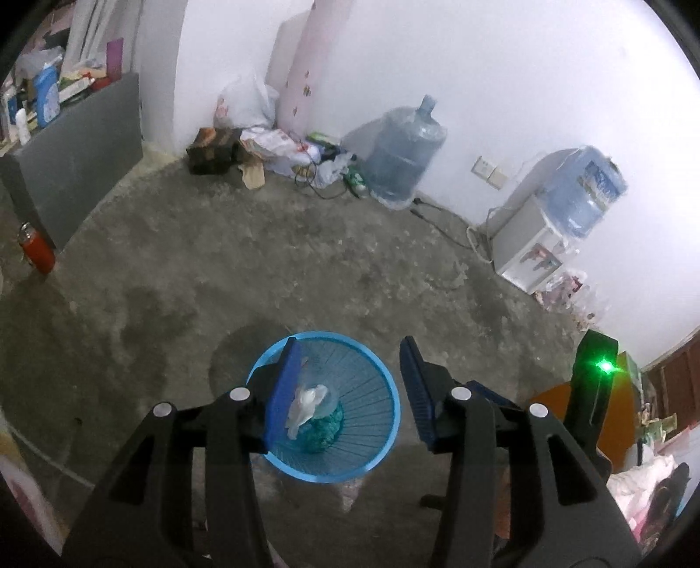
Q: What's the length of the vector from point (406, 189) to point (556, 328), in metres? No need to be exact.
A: Approx. 1.06 metres
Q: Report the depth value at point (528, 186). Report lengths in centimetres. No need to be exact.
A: Approx. 102 centimetres
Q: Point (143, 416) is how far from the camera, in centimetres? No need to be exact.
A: Approx. 40 centimetres
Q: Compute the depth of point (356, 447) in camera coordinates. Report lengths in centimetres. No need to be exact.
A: Approx. 42 centimetres
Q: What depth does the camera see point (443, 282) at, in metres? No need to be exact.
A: Approx. 0.95 metres
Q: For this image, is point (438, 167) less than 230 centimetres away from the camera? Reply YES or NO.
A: YES
